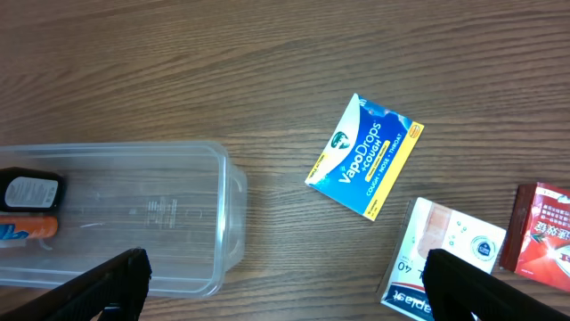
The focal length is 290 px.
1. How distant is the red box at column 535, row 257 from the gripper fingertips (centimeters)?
28.5 centimeters
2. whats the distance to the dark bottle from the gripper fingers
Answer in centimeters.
39.3 centimeters
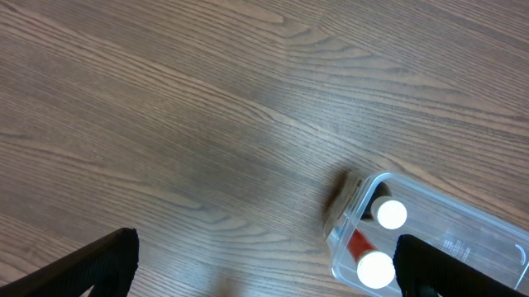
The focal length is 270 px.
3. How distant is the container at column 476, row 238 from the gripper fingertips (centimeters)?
43.3 centimeters
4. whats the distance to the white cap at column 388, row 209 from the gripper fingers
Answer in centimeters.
21.0 centimeters
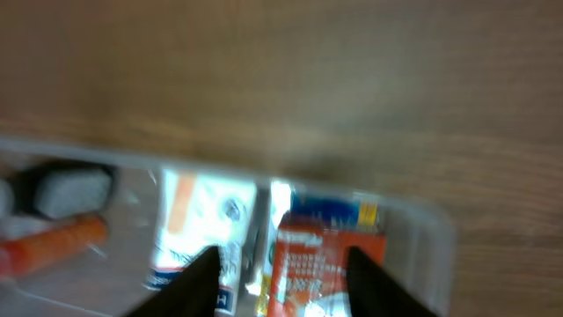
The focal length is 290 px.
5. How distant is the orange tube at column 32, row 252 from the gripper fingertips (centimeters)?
23.8 centimeters
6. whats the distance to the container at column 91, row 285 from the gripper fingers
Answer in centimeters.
29.8 centimeters
